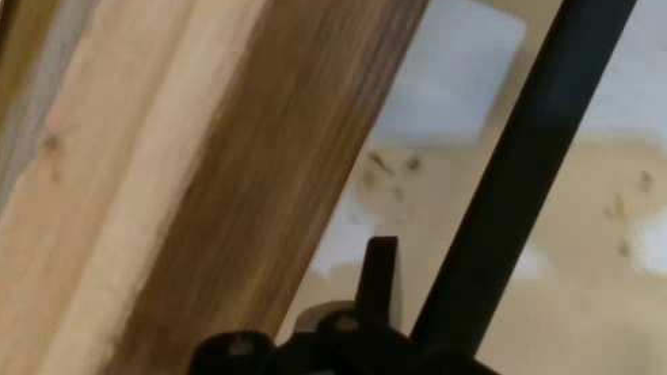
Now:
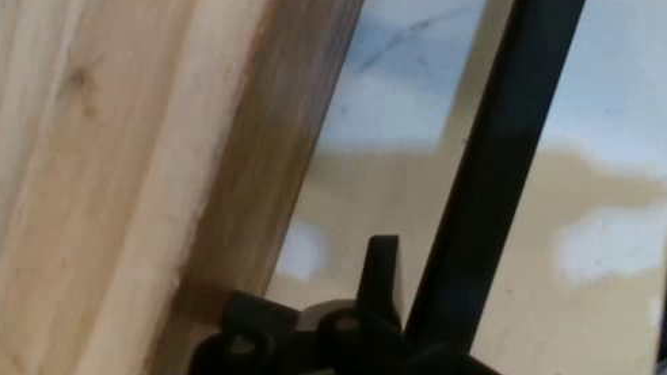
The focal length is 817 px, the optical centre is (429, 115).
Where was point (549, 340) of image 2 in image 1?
out of view
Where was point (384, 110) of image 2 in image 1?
out of view
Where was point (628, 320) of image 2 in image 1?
out of view
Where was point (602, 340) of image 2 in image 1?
out of view
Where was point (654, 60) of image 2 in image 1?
out of view
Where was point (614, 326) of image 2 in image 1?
out of view
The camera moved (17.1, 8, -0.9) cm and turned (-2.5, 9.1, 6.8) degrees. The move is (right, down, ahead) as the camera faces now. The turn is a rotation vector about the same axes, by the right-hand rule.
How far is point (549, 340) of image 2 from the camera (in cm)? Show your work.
Match in image 1: out of view, so can't triangulate
Depth ≈ 24.4 cm
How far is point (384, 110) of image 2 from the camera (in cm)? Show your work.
Match in image 1: out of view, so can't triangulate
Depth ≈ 25.0 cm
